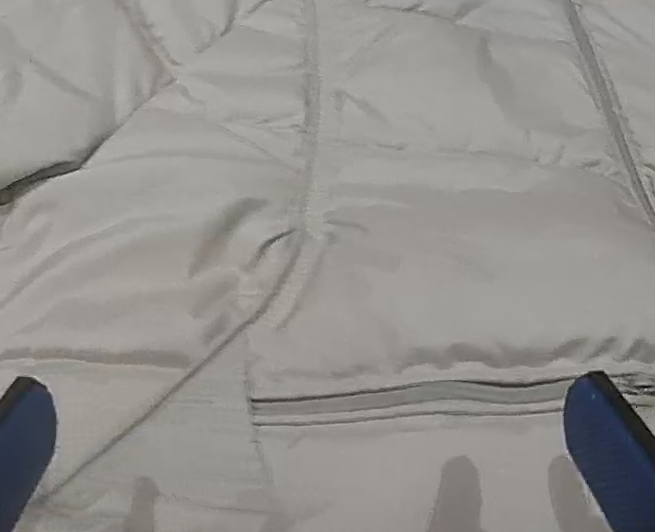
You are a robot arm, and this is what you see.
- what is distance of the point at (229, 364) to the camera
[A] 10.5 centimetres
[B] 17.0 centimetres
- B
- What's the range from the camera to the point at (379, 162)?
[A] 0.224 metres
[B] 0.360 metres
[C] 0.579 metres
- A
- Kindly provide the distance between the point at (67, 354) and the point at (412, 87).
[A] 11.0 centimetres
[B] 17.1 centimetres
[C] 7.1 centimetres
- B
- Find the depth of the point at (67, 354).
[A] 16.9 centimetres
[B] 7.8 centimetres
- A
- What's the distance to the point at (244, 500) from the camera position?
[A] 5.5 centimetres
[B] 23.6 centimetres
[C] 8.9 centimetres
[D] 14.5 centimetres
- D
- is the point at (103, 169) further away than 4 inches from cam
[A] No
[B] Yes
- B
